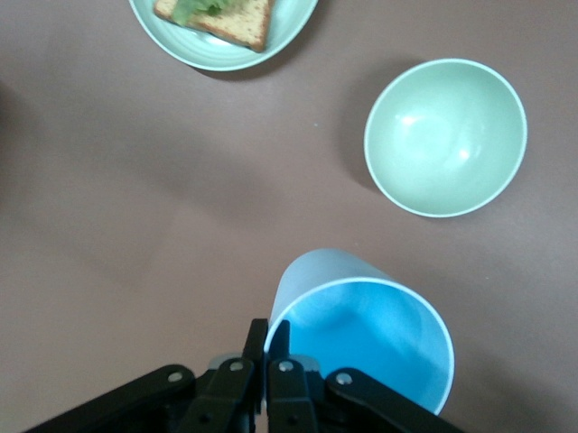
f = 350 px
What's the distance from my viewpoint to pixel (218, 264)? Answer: 16.3 in
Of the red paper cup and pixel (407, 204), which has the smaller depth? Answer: Not in the image
